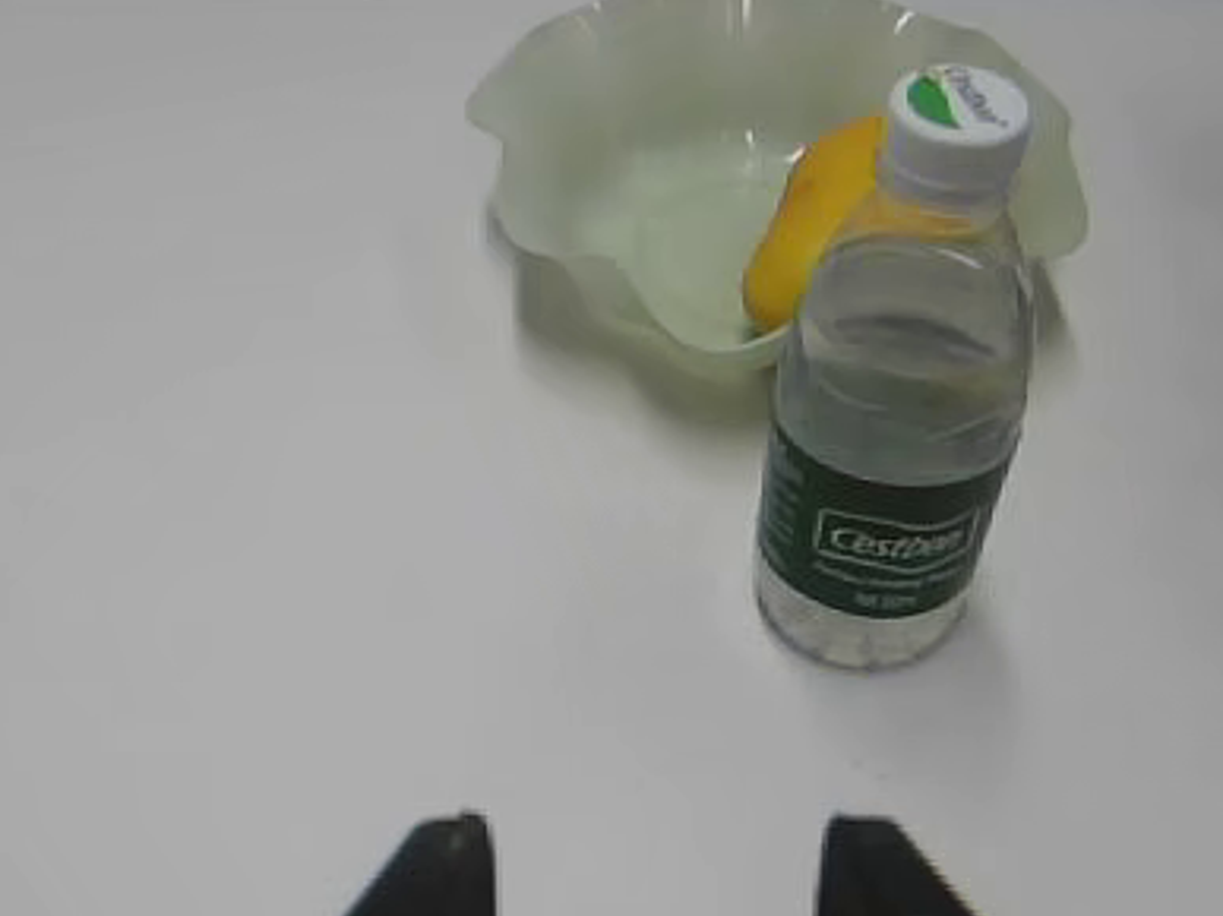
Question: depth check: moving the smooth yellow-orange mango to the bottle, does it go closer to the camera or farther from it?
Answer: Closer.

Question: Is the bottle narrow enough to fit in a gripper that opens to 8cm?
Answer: Yep.

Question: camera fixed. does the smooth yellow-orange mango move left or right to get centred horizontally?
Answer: Left.

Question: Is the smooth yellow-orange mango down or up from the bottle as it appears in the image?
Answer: Up.

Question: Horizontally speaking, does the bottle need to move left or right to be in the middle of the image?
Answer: Left.

